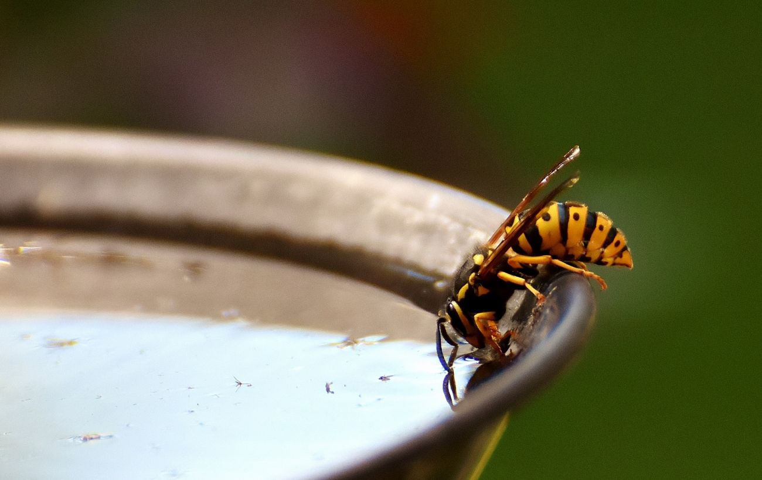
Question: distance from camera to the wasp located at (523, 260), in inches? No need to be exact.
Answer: about 3 in

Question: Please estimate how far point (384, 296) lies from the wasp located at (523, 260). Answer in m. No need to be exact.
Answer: about 0.01 m

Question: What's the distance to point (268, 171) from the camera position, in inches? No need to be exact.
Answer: about 4 in

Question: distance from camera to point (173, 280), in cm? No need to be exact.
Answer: about 9 cm

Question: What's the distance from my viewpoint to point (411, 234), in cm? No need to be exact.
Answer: about 9 cm

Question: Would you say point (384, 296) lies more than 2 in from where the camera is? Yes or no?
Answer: yes

